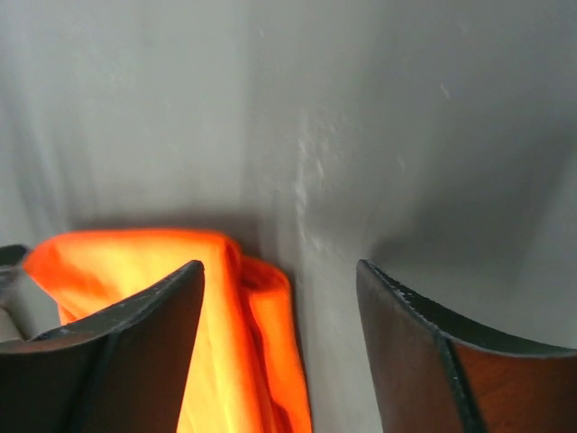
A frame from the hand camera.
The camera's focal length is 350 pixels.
Input: Looking at this photo, what's the depth of the cloth seen at <245, 382>?
(a) 2.4 in (b) 4.1 in (c) 6.8 in (d) 11.4 in
Output: (c) 6.8 in
Input: How should I move, left or right, to get my gripper in line with the cloth seen at <245, 382>?
(a) right (b) left
Output: (b) left
